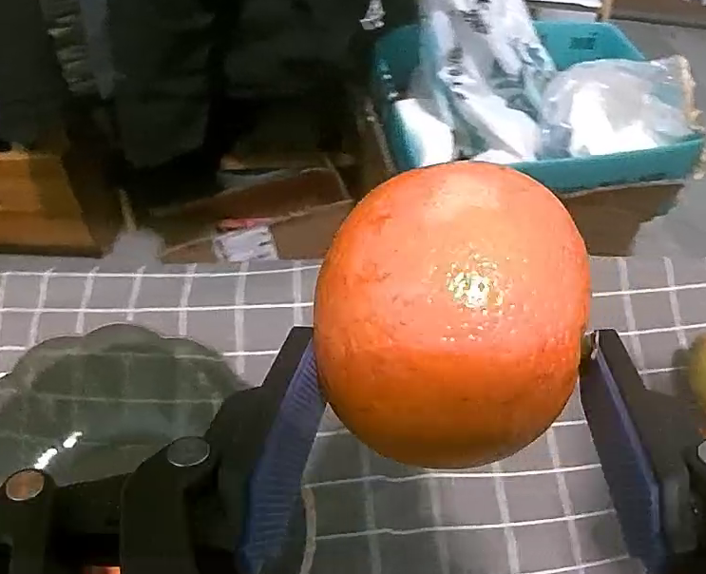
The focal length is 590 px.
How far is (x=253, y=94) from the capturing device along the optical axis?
66.6 centimetres

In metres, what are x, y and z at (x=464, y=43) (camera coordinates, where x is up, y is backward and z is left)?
(0.244, -0.542, -0.109)

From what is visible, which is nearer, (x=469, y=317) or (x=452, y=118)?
(x=469, y=317)

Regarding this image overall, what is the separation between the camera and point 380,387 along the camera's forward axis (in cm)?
9.5

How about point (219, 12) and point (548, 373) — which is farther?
point (219, 12)

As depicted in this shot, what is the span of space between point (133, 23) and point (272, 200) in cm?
36.7

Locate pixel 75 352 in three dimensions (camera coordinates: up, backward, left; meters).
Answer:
(-0.048, -0.352, 0.183)

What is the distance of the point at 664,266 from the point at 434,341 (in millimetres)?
387

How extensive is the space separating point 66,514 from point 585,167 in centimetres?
56.6

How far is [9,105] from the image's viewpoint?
0.57m

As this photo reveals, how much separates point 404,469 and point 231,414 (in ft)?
0.83

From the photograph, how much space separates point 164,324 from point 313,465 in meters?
0.14

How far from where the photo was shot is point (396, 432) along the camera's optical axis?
98 millimetres

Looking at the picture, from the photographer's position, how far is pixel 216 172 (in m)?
0.87

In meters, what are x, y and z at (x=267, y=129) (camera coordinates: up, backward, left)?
(0.257, -0.944, 0.147)

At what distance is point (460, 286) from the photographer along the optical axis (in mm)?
92

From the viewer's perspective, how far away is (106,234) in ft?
2.96

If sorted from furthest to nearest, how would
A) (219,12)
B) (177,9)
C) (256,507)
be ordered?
1. (219,12)
2. (177,9)
3. (256,507)

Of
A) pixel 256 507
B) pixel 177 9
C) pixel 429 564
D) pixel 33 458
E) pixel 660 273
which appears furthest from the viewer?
pixel 177 9

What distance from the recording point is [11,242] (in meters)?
0.87

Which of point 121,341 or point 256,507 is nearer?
point 256,507

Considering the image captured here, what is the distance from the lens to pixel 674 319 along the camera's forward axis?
1.289 feet

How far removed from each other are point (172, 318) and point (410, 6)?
497mm
